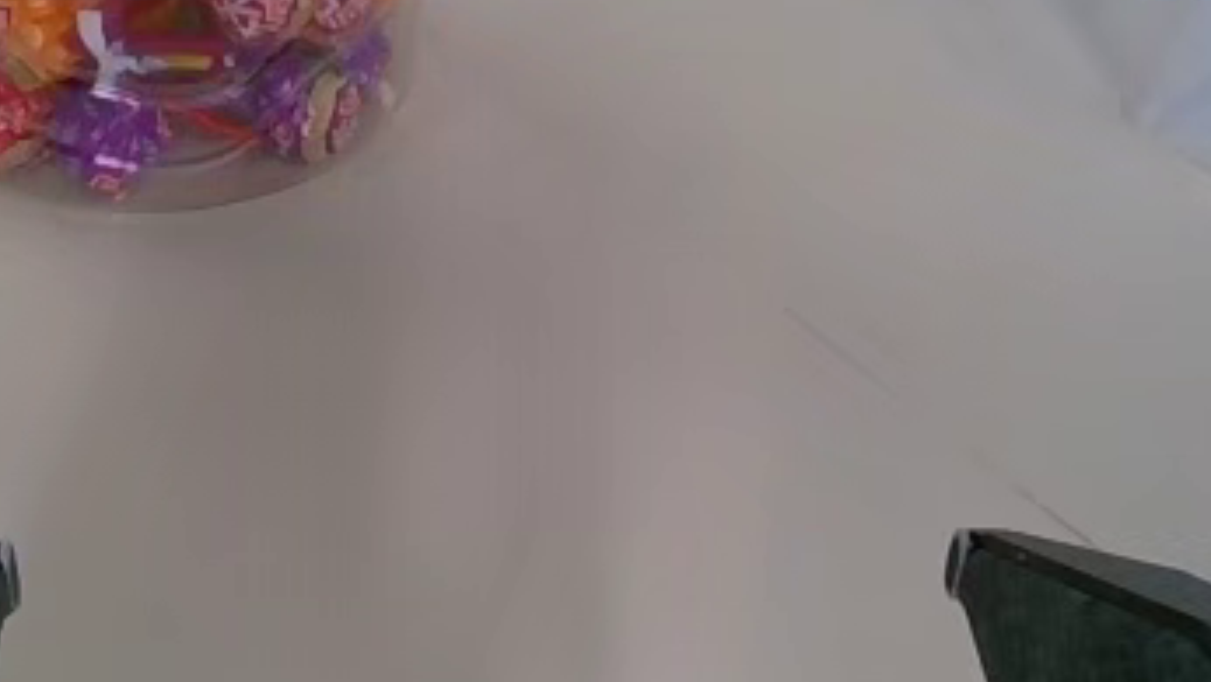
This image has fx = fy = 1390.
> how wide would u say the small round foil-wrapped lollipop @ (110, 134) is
~2.3 cm.
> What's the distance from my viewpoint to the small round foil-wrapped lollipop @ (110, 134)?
~29.9 cm.
